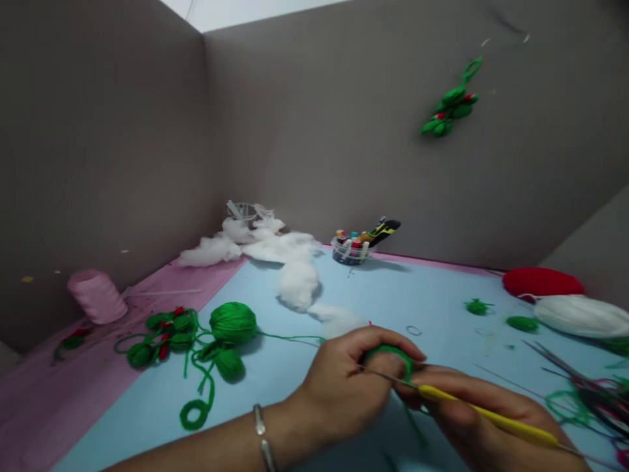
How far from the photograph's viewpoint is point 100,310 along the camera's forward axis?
0.748 ft

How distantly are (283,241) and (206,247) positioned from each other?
0.19 m

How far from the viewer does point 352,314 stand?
0.36 meters

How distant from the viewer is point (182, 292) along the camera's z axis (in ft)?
1.12

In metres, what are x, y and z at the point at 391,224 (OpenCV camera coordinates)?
(0.152, -0.031, 0.498)

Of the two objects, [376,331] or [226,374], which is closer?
[376,331]

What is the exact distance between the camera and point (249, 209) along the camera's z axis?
0.59m

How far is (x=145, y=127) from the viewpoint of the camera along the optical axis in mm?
431

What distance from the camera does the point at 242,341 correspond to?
260mm

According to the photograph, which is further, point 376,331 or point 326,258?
point 326,258

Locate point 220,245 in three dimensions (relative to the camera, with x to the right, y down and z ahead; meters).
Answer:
(-0.208, 0.029, 0.428)

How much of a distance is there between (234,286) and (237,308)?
0.13 meters

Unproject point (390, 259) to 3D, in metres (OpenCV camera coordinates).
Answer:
(0.185, 0.081, 0.614)

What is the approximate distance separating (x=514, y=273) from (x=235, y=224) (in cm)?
60.5

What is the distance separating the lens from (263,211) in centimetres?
54.2

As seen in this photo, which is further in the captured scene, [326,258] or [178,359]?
[326,258]

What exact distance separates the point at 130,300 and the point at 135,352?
0.15 meters

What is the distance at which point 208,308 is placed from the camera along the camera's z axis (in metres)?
0.32

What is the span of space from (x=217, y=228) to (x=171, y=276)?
0.748 ft

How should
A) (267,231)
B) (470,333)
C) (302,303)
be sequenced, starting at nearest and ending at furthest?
(302,303) → (470,333) → (267,231)

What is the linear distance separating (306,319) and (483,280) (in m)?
0.44

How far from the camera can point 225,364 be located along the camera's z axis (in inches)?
8.83

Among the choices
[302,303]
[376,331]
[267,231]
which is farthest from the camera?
[267,231]
